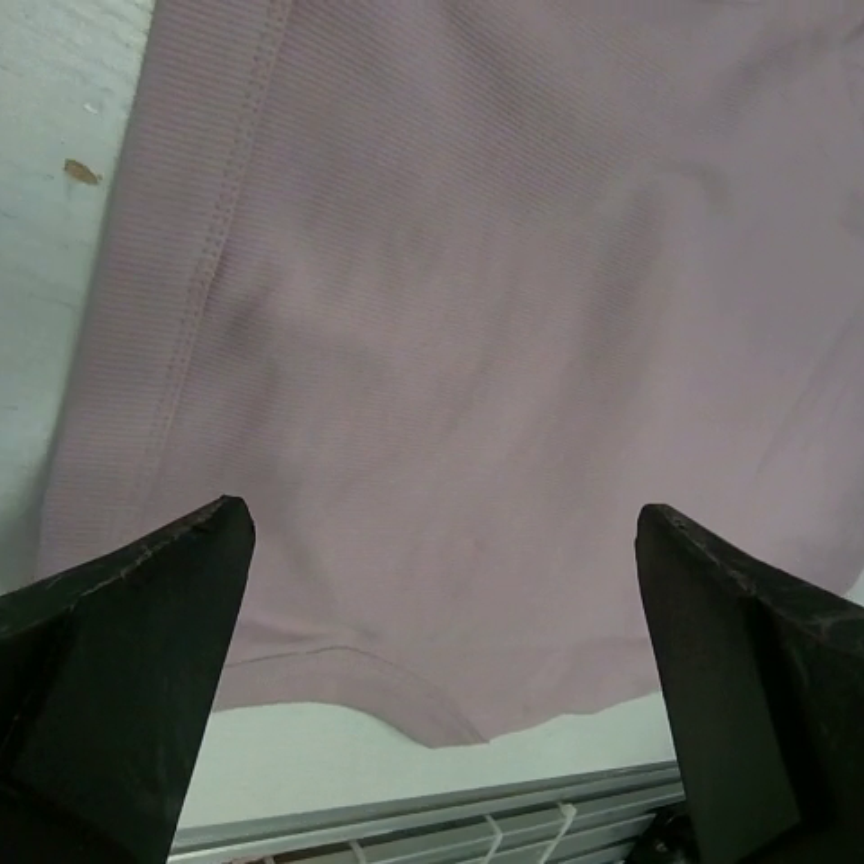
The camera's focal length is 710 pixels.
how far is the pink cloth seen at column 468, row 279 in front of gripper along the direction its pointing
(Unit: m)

0.091

